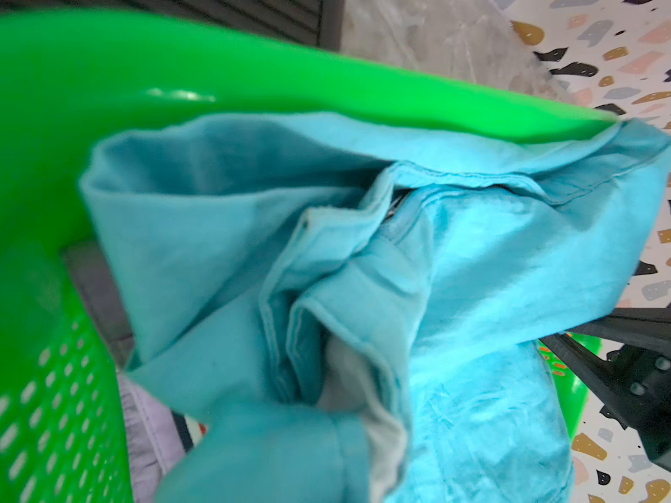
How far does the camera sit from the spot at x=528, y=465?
Approx. 18.6 centimetres.
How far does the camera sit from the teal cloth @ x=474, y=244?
Approx. 13.5 centimetres.
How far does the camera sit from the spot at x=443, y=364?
Approx. 14.1 centimetres.
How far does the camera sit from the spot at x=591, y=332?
Approx. 20.0 centimetres.
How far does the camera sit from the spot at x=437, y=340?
Approx. 13.3 centimetres.
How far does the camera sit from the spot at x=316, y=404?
Approx. 7.6 centimetres.
